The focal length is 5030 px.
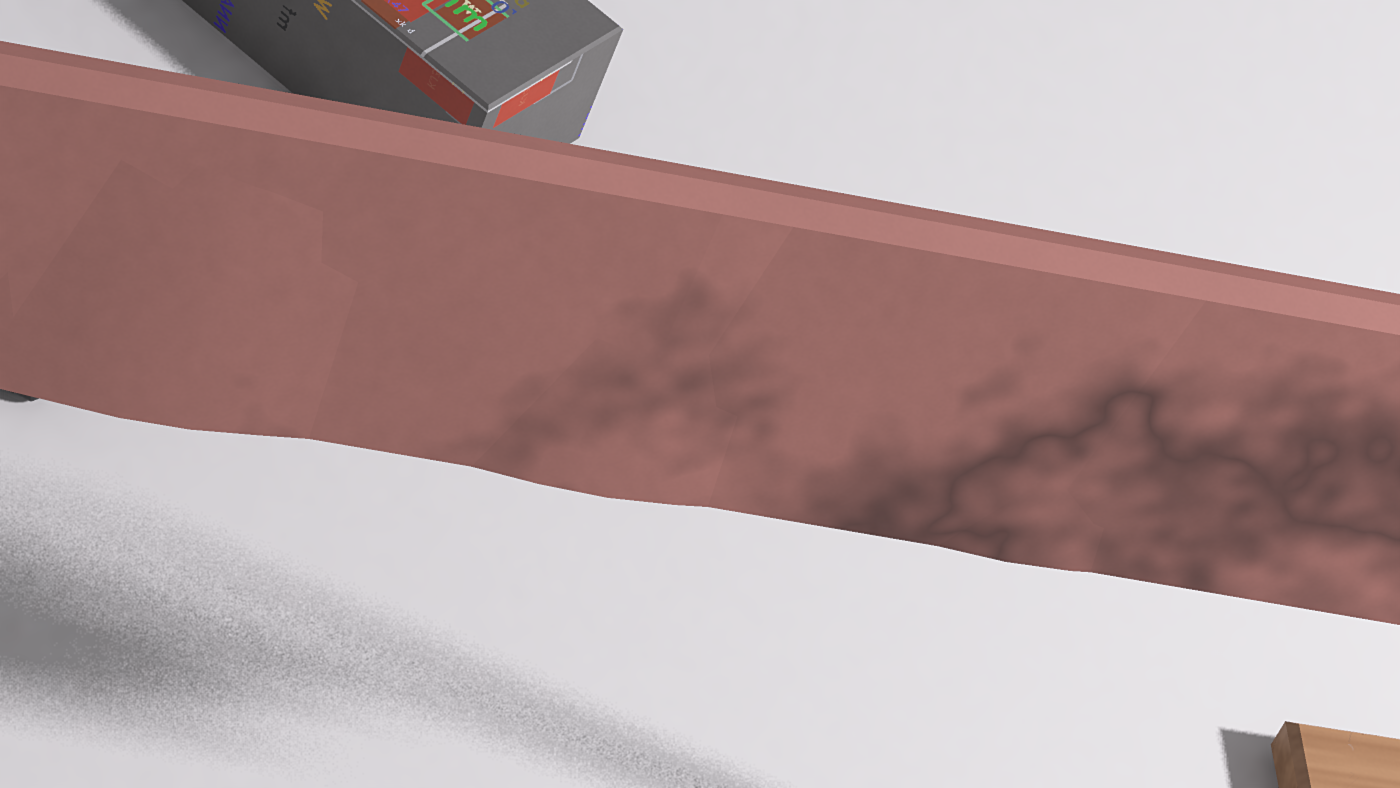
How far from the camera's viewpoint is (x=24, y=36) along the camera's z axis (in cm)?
109.4

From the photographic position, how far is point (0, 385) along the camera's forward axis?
830 mm

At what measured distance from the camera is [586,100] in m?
1.113

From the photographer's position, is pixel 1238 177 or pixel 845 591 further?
pixel 1238 177

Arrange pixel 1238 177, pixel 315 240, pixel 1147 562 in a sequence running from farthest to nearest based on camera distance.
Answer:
pixel 1238 177 → pixel 1147 562 → pixel 315 240

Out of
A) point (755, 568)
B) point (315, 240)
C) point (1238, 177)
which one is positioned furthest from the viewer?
point (1238, 177)

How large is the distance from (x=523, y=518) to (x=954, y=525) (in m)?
0.190

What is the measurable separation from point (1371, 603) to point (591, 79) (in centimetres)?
28.0

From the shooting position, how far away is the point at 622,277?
82.2 cm

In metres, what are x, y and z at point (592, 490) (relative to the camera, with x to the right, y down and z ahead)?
(-0.018, 0.016, 0.855)

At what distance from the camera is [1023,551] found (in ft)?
2.869

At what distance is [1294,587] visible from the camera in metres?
0.887

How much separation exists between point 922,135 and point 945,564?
5.28 inches

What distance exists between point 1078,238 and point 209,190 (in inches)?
5.73

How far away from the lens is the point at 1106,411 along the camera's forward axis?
0.853 metres

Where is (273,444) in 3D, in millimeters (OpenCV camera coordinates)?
(-88, 10, 1034)

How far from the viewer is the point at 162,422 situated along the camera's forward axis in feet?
2.742

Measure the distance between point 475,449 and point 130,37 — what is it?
0.931 ft

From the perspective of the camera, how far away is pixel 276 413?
838 millimetres

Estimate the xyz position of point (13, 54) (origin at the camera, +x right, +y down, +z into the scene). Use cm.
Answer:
(-10.7, -5.3, 78.6)

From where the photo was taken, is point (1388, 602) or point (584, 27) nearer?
point (1388, 602)

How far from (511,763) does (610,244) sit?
0.204 meters

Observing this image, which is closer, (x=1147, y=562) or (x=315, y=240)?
(x=315, y=240)
